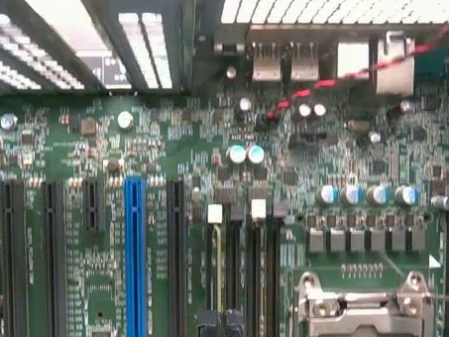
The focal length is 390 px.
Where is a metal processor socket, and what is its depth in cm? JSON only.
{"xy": [365, 321], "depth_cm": 19.7}
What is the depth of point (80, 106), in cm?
19.7
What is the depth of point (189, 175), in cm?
19.9
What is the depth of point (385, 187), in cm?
19.5
